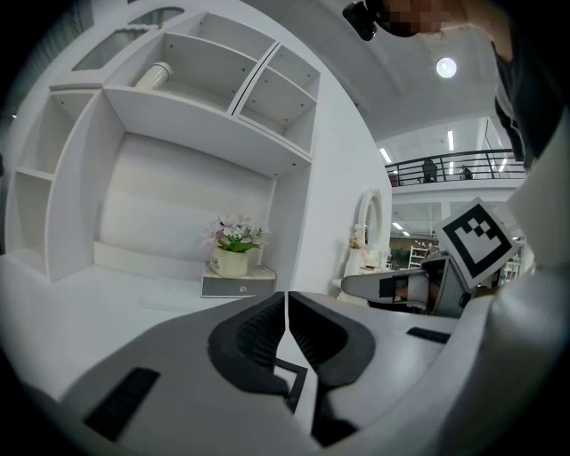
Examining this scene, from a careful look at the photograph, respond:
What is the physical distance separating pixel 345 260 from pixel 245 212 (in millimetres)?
828

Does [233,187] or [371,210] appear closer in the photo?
[233,187]

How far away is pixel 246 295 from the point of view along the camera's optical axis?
15.58 inches

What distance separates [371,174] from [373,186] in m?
0.136

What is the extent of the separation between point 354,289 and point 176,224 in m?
0.552

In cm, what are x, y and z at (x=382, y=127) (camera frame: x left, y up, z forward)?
(-278.4, 284.4, 278.4)

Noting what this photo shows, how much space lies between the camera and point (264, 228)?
41.6 centimetres

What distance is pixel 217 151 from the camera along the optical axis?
0.432m

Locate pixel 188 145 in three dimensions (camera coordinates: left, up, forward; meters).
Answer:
(0.356, 0.306, 0.392)

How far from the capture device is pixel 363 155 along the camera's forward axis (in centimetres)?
114.4

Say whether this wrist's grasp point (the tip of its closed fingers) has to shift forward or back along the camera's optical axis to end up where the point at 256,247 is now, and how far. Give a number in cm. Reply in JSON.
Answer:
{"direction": "forward", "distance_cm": 29.9}

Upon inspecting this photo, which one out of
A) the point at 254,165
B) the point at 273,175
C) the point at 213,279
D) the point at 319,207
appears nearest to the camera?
the point at 213,279

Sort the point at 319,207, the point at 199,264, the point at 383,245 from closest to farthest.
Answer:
the point at 199,264
the point at 319,207
the point at 383,245

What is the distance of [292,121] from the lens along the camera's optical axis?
0.566 metres

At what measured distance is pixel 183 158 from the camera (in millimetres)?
409

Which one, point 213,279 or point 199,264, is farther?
point 199,264

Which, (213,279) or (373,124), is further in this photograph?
(373,124)

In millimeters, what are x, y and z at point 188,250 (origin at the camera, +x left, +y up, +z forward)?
(358, -86, 438)

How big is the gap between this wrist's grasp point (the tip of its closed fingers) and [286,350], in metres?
0.233

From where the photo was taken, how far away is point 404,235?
4165 millimetres

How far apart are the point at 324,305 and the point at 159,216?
1.854ft

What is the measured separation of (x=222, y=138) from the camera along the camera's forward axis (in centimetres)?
35.2

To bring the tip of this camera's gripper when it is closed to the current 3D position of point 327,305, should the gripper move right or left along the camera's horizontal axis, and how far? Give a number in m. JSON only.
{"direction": "right", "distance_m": 0.021}

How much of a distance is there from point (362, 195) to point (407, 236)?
16.471 feet

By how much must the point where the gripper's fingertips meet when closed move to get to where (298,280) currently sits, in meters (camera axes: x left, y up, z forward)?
(-0.073, -0.239, 0.610)

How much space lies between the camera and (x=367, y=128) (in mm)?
1275

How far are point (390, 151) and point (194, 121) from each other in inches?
204.94
